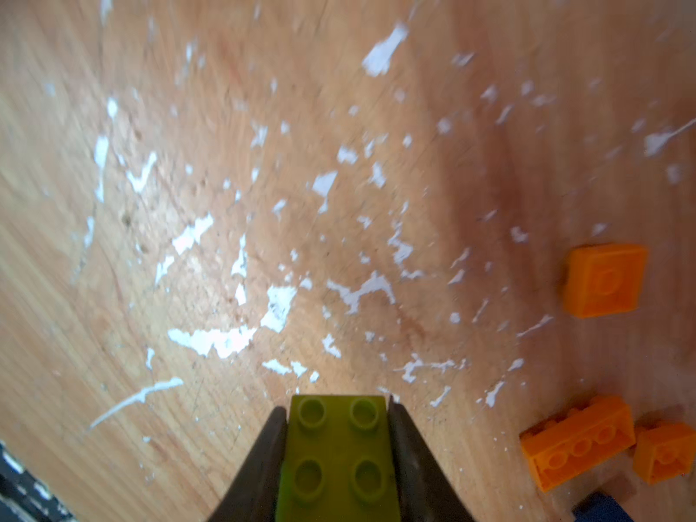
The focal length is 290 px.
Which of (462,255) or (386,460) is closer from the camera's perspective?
(386,460)

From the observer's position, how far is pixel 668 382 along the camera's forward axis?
7.87 inches

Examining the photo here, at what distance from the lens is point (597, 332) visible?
0.177m

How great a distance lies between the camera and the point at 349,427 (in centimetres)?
8.5

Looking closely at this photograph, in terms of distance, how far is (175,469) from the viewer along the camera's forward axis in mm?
157

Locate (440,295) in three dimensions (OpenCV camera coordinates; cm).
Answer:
(4.7, 1.6, 15.2)

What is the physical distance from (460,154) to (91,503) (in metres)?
0.252

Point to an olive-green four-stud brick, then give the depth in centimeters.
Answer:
(337,451), 8.1 centimeters

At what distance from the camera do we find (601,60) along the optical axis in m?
0.131

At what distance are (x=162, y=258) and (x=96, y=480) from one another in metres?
0.123

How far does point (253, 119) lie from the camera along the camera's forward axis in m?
0.115

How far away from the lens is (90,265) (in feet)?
0.394

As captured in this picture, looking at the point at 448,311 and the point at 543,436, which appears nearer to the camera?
the point at 448,311

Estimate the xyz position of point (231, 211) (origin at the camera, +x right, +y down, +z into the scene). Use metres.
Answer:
(-0.050, -0.020, 0.123)

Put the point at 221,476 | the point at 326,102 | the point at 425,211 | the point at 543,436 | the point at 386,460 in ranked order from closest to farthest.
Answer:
1. the point at 386,460
2. the point at 326,102
3. the point at 425,211
4. the point at 221,476
5. the point at 543,436

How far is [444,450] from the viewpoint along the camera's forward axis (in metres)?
0.184

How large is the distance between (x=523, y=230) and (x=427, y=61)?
88mm

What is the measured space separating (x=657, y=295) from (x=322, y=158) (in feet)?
0.681
